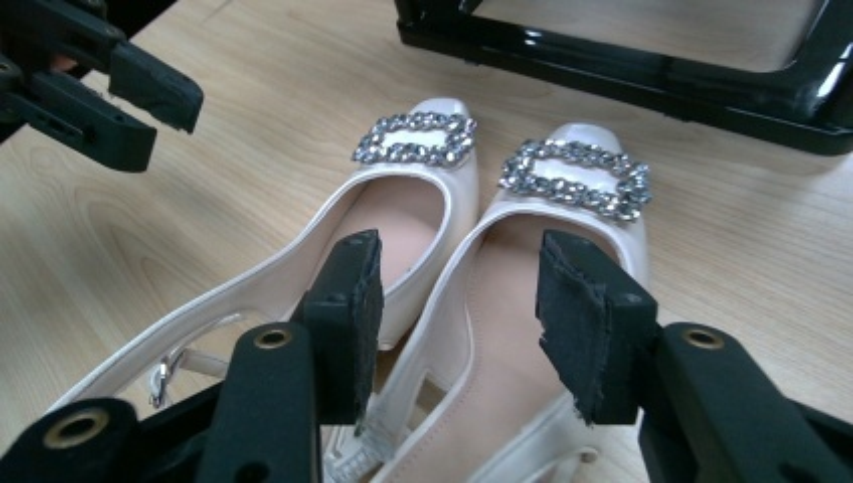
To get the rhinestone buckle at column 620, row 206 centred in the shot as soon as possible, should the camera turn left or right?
right
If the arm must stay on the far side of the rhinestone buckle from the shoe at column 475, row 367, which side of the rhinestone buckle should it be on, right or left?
right
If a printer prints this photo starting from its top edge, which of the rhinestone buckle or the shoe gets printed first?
the rhinestone buckle
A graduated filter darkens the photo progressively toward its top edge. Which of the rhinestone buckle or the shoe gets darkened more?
the rhinestone buckle
